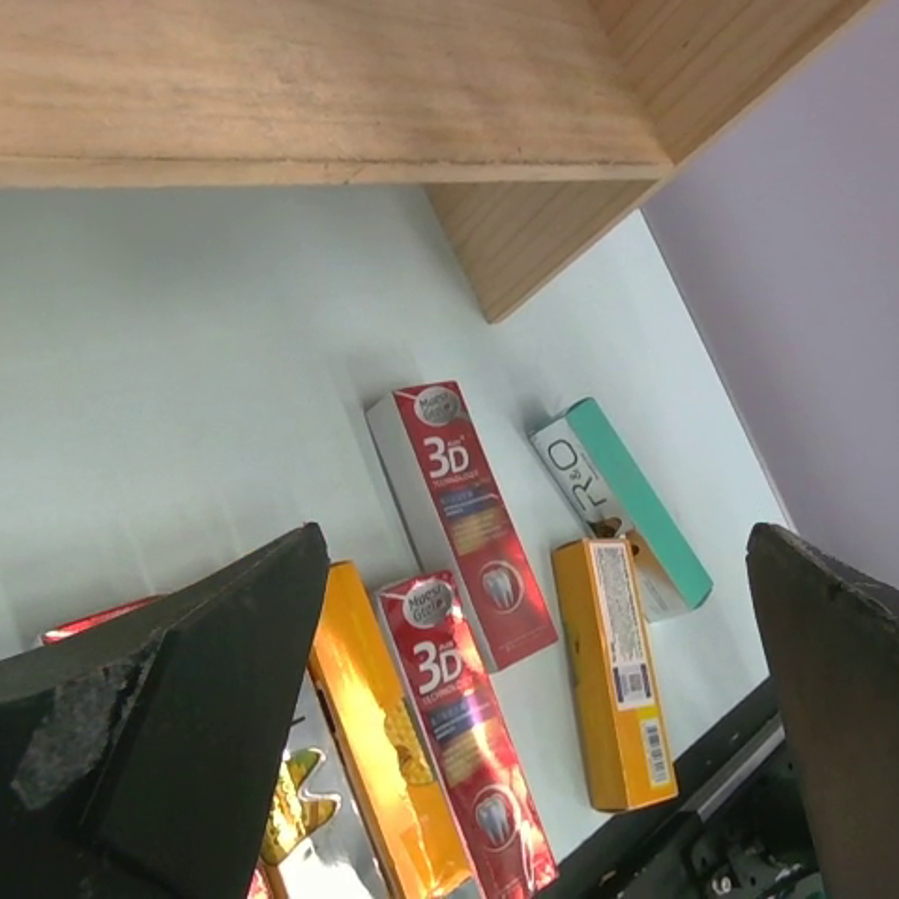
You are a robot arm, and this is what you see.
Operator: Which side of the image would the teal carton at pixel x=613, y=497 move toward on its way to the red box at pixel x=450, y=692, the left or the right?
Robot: left
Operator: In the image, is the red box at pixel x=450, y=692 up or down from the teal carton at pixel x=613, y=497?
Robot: down
